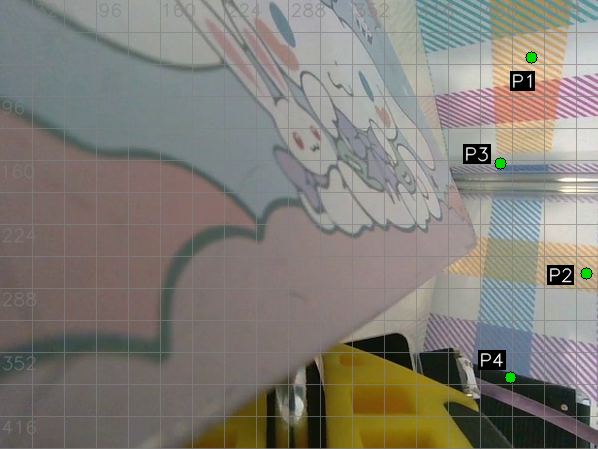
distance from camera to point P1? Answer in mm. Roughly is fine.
It's 514 mm away.
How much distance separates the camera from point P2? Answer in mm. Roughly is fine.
Approximately 646 mm.
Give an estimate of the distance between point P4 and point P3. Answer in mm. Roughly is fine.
It comes to 436 mm.
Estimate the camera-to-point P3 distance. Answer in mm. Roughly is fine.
Point P3 sits about 728 mm away.
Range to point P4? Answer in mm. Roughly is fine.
It's 463 mm away.
